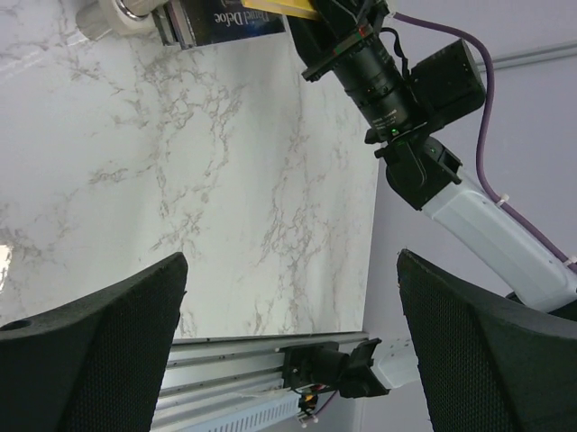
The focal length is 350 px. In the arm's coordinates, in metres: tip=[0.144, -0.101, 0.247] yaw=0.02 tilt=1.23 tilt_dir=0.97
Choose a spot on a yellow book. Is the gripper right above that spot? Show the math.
Yellow book: at (307, 13)
Where the gripper would land: (30, 241)
Offset right in the picture ~ 0.145 m
Offset up in the picture ~ 0.199 m
Picture right, in the arm's axes = (cos(yaw), sin(yaw)) = (cos(0.02), sin(0.02)) = (1.000, 0.020)
Picture up, in the arm's axes = (-sin(yaw), cos(yaw)) = (-0.020, 1.000)
Move = offset right * picture right + offset up * picture up = 0.145 * (1.000, 0.020) + 0.199 * (-0.020, 1.000) = (0.141, 0.202) m
New position = tip + move = (0.144, -0.101) + (0.141, 0.202) = (0.285, 0.101) m
Length of the move = sqrt(0.141**2 + 0.202**2) = 0.246 m
Lined up (within 0.02 m)? 0.246 >= 0.02, so no
